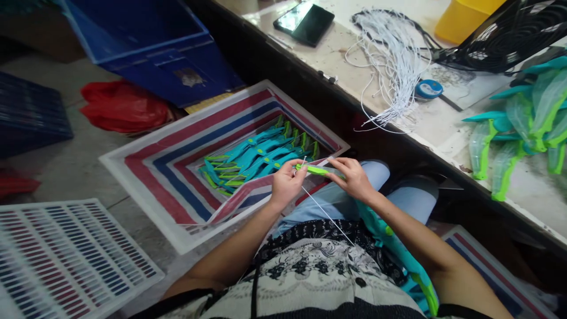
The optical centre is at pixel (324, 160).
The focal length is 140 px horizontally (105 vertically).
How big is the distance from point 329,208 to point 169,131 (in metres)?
0.812

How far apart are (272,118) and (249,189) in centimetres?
60.9

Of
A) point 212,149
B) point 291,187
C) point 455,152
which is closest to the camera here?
point 291,187

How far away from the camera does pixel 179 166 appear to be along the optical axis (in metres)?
0.855

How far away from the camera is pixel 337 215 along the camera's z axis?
38.9 cm

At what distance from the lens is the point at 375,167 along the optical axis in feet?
1.474

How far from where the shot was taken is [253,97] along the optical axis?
717mm

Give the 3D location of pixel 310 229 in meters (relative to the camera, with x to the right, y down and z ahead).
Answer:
(-0.035, 0.230, 0.354)

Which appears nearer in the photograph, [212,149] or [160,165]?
[160,165]

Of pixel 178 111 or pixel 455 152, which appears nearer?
pixel 455 152

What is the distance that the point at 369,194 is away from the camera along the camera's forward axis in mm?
291

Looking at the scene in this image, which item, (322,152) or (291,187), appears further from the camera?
(322,152)

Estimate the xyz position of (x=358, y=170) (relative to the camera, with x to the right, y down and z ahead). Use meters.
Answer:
(0.072, 0.031, 0.305)

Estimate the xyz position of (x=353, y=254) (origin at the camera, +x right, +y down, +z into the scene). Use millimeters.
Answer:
(54, 228, 258)

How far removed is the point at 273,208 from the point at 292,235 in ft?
0.469

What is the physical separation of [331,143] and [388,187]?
1.171ft

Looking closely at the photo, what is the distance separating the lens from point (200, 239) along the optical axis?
1.875 ft

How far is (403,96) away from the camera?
35.0 cm

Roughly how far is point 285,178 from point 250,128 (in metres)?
0.830

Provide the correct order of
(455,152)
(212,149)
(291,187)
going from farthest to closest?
(212,149) > (455,152) > (291,187)

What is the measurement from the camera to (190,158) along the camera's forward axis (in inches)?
34.19

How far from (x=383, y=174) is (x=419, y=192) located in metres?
0.126

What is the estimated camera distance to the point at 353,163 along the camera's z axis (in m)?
0.324
